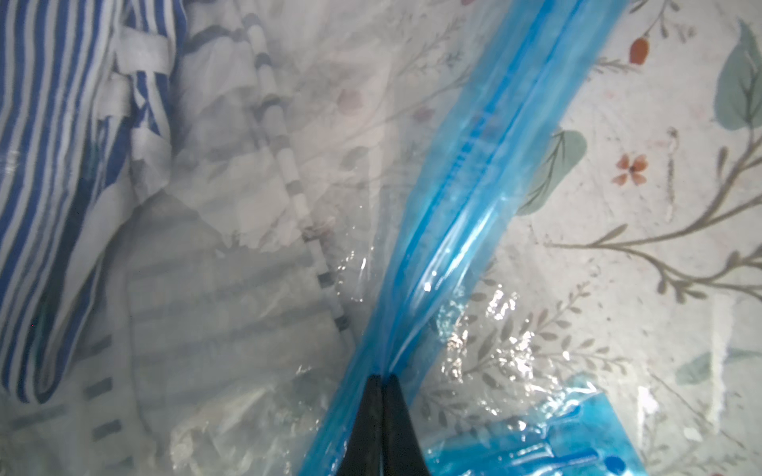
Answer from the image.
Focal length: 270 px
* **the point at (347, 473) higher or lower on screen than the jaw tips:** Lower.
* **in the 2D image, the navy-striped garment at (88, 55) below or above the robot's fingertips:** Above.
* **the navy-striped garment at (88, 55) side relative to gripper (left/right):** Left.
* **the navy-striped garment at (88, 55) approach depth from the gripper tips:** 8.4 cm.
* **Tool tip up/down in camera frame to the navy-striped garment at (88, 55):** Up.
